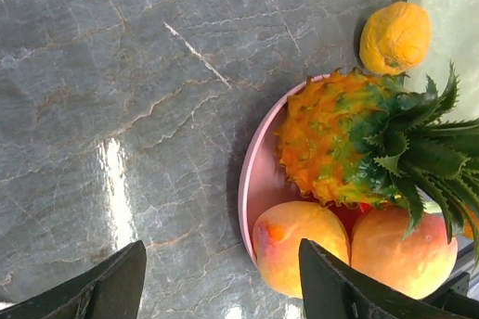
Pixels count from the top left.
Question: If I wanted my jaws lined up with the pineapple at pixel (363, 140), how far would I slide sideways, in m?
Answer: Just about 0.09 m to the right.

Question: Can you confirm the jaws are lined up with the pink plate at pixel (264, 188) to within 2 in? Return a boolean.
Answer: False

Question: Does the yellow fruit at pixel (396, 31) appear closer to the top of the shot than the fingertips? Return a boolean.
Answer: True.

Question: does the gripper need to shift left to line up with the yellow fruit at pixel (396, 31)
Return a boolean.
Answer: False

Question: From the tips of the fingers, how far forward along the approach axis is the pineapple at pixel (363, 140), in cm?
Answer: 9 cm from the fingertips.

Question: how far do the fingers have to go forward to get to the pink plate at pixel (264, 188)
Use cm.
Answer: I'd say 13 cm.

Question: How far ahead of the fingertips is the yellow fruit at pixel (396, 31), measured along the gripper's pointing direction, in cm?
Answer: The yellow fruit at pixel (396, 31): 24 cm.

